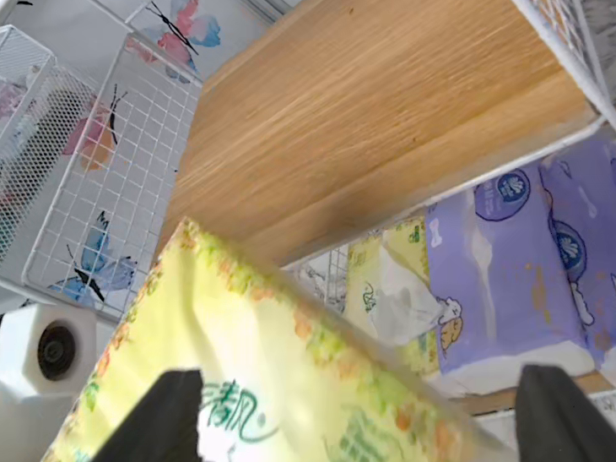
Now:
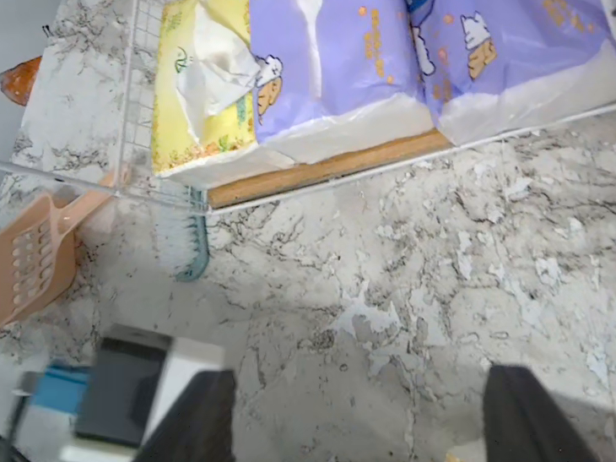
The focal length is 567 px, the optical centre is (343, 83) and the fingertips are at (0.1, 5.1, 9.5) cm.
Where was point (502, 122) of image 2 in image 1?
out of view
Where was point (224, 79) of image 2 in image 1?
[409, 314]
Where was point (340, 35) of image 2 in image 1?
[510, 286]
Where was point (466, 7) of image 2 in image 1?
[614, 267]
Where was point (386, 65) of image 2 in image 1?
[553, 315]
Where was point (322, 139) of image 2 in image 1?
[498, 374]
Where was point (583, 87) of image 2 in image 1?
out of view
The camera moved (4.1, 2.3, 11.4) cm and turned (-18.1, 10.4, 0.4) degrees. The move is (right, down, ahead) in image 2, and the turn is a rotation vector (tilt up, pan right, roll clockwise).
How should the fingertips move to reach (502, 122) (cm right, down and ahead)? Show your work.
Same point in image 1: out of view, so can't triangulate
Depth: about 25.9 cm
Right of the camera: about 7.2 cm
Down from the camera: about 1.6 cm
From the fingertips = (right, down, depth) - fingertips = (7.2, 1.6, 25.9) - (0.1, 5.1, 9.5) = (7.1, -3.5, 16.4) cm
Would closing now pinch that exact spot? no
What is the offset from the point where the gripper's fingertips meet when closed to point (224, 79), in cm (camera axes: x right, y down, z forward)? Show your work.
Same point in image 1: (409, 314)
Lens distortion: small
Corrected for the turn = (409, 314) rotated by (18.1, -10.4, -0.4) degrees = (305, 122)
Parallax in x = 305 - 224 = 81 px
Pixels from centre = 305 - 343 = -38 px
Depth = (focal length * move right - pixels from centre * move ahead) / parallax = (567 * 4.1 - (-38) * 11.4) / 81 = (2324.7 - (-433.2)) / 81 = 2757.9 / 81 = 34.0 cm
Right of the camera = (x - centre x) * depth / focal length = (224 - 343) * 34.0 / 567 = -7.1 cm
Down from the camera = (y - centre y) * depth / focal length = (79 - 83) * 34.0 / 567 = -0.2 cm
From the fingertips = (right, down, depth) - fingertips = (-7.1, -0.2, 34.0) - (0.1, 5.1, 9.5) = (-7.2, -5.3, 24.5) cm
Would closing now pinch that exact spot? no
